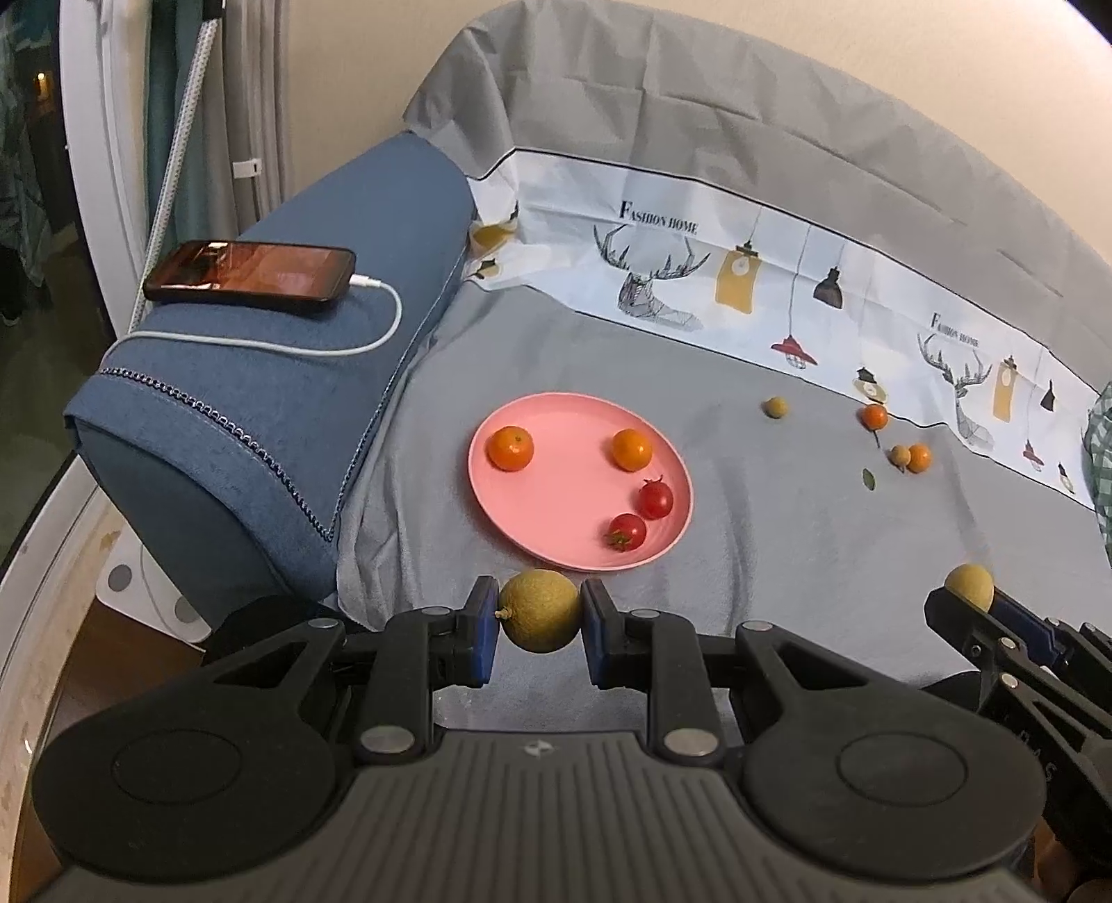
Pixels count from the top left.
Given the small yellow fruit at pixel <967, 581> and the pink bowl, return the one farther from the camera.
The pink bowl is further.
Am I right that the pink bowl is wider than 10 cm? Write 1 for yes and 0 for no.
1
